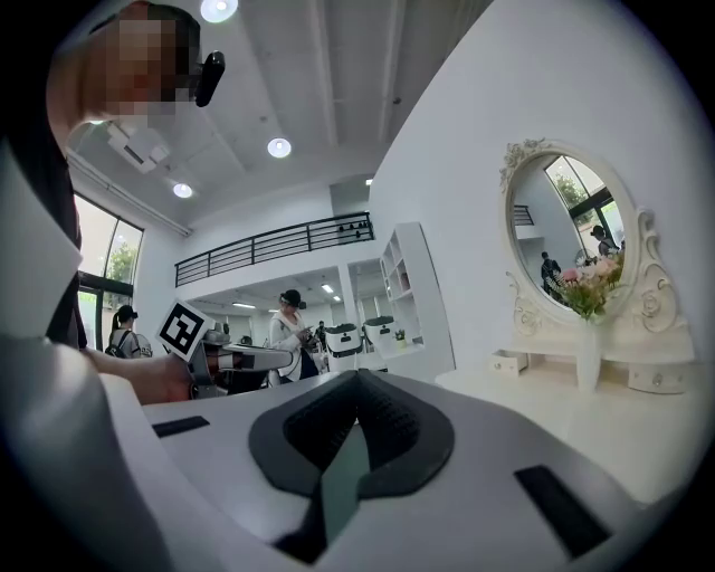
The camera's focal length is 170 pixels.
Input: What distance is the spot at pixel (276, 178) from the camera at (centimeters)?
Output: I'd estimate 384.4 centimeters.
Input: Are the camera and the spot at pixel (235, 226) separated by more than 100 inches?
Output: yes
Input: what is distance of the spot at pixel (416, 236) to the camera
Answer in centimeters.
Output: About 146.8 centimeters.
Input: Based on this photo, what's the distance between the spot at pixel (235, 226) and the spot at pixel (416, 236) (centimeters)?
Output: It's about 462.9 centimeters.
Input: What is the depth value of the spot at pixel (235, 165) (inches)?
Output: The spot at pixel (235, 165) sits about 134.8 inches away.
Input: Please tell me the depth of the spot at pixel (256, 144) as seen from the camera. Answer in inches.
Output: Depth: 123.2 inches.
